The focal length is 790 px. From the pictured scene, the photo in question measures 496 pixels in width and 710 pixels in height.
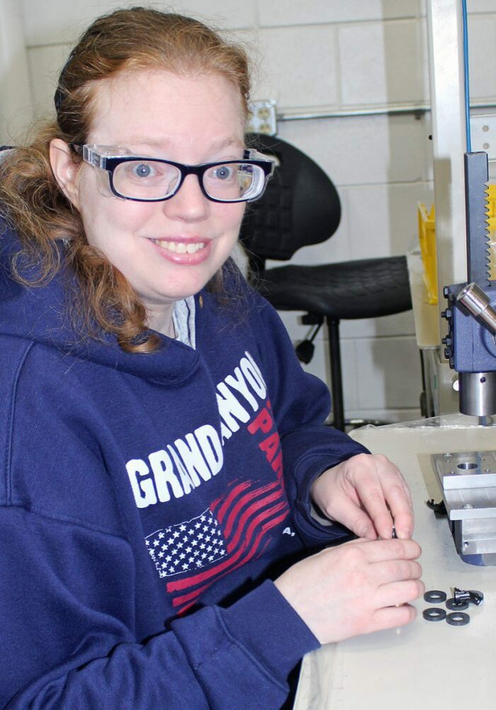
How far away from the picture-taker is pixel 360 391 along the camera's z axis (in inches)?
122

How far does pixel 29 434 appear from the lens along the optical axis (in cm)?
72

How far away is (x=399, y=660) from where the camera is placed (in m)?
0.68

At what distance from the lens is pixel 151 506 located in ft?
2.75

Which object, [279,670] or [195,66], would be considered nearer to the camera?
[279,670]

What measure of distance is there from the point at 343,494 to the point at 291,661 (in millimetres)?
312

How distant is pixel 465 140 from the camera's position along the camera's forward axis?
4.14 ft

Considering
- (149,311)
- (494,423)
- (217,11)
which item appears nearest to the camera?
(149,311)

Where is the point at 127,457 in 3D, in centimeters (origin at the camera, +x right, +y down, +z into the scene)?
(-12, 11, 81)

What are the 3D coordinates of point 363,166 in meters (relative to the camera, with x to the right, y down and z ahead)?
(0.42, -0.69, 2.90)

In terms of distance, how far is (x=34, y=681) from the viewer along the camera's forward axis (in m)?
0.69

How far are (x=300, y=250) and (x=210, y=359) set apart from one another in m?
1.96

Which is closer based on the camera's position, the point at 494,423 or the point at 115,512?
the point at 115,512

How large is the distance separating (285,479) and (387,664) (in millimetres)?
445

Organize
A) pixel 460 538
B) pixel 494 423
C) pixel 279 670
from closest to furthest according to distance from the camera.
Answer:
pixel 279 670, pixel 460 538, pixel 494 423

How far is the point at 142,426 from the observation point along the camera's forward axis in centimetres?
83

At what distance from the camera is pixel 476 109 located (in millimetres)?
2838

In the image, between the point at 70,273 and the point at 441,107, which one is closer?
the point at 70,273

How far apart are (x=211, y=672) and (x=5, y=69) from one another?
254 cm

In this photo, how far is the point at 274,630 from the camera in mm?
698

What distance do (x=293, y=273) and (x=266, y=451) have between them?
1643 millimetres

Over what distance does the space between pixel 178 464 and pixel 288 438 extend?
34 cm

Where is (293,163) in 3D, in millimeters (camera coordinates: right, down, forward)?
(150, -626, 2598)
